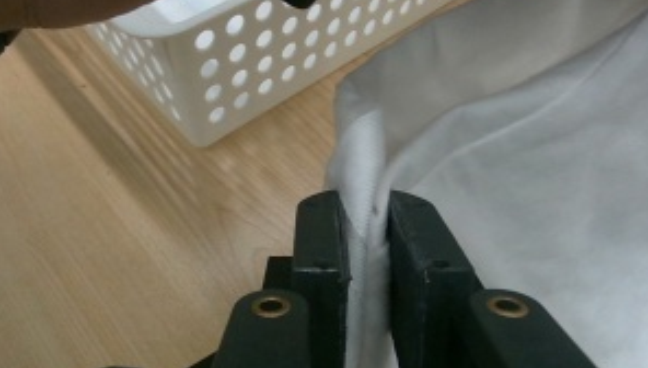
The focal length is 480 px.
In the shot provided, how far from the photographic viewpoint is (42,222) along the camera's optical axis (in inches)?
8.73

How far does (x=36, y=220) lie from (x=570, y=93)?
0.759ft

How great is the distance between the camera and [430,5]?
0.305 m

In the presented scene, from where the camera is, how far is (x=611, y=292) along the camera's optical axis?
19.8 cm

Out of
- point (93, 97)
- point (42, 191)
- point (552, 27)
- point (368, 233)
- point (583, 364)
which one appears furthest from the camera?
point (93, 97)

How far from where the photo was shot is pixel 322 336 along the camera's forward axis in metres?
0.077

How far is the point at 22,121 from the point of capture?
0.834ft

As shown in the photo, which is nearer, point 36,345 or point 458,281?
point 458,281

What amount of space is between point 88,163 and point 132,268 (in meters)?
0.066

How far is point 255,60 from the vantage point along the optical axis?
0.727ft

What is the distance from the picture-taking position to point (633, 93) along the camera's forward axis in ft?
0.508

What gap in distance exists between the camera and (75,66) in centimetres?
27.8

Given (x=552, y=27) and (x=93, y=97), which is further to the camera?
(x=93, y=97)

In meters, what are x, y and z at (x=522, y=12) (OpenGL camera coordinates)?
(0.065, 0.056, -0.156)

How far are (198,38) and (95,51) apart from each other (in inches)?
5.25

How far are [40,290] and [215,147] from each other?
0.341ft

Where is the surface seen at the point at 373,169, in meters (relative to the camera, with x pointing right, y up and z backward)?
(0.011, 0.003, -0.110)

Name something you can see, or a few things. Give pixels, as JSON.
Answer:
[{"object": "cloth", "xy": [557, 134]}]
